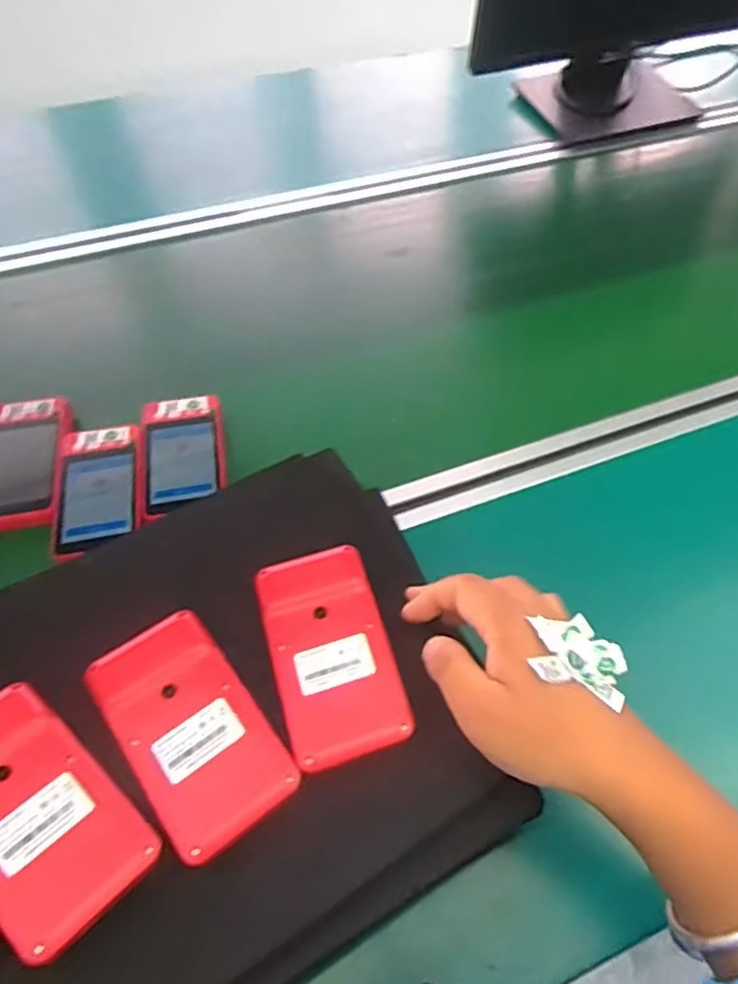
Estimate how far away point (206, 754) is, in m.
0.333
